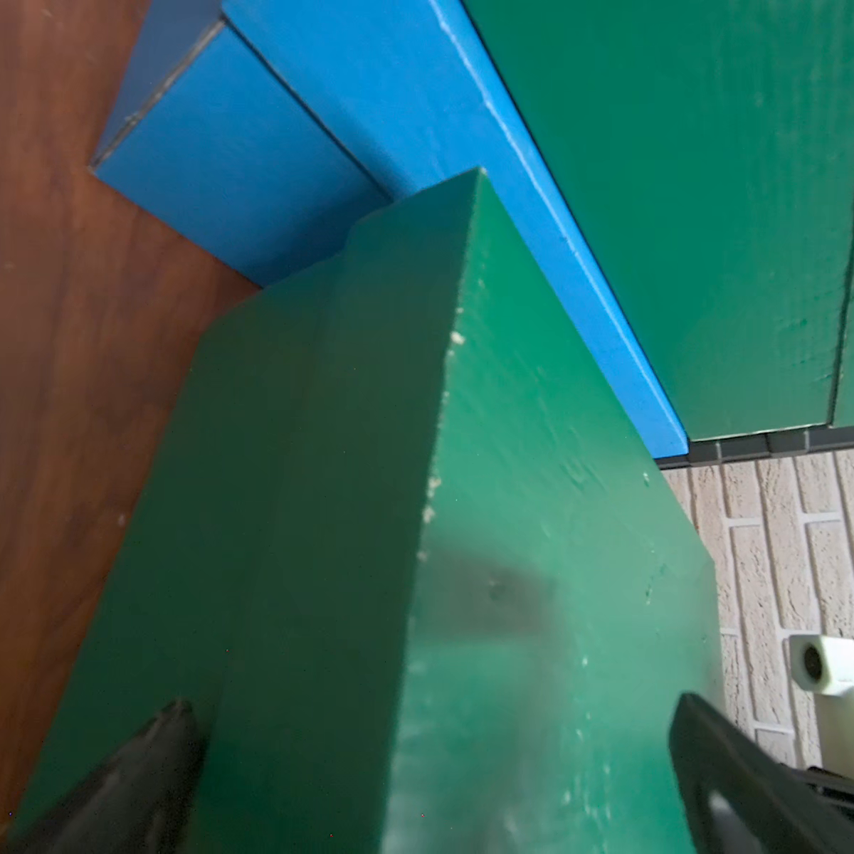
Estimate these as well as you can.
The arm's lateral step to align the jaws with the blue shoebox at x=285, y=134 is 4.1 cm to the left.
From the hand camera's perspective, the blue shoebox at x=285, y=134 is offset from the gripper centerline by 9.8 cm up.
